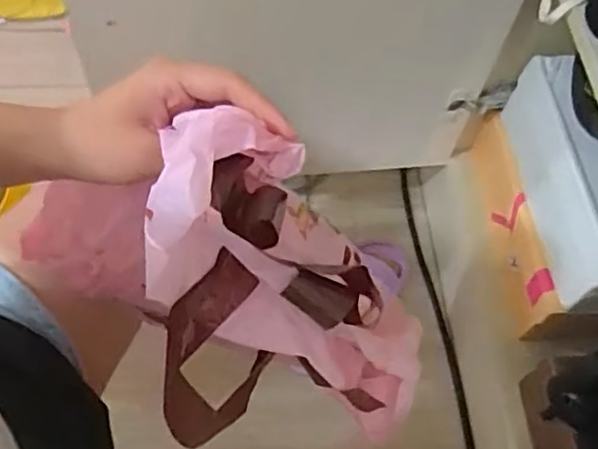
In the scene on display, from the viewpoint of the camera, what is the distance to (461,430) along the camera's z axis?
95.2 cm

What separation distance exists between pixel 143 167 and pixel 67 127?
4.9cm

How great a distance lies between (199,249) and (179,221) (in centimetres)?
5.0

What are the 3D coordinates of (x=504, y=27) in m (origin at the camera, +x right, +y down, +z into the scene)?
(0.238, -0.231, 0.781)

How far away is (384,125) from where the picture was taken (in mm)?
941

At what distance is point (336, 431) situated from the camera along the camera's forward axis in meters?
1.02

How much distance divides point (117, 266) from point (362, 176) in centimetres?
70.6

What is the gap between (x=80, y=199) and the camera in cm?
43.8

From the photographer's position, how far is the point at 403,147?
0.95m

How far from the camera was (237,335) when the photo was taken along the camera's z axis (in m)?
0.35

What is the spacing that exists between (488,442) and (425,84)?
494mm

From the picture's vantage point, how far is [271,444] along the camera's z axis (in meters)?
0.93

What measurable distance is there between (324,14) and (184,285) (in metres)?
0.64

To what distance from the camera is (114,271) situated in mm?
466

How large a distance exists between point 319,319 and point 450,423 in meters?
0.71

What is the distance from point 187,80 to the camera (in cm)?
34.2

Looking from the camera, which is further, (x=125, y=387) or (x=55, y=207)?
(x=125, y=387)

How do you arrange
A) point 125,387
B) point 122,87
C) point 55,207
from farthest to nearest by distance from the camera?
point 125,387
point 55,207
point 122,87

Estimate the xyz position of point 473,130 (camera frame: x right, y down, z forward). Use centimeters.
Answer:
(26.5, -14.4, 101.8)

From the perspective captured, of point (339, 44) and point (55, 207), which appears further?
point (339, 44)

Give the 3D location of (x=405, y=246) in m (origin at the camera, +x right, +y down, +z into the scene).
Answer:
(0.177, 0.037, 1.113)

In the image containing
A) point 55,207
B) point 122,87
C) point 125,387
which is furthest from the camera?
point 125,387
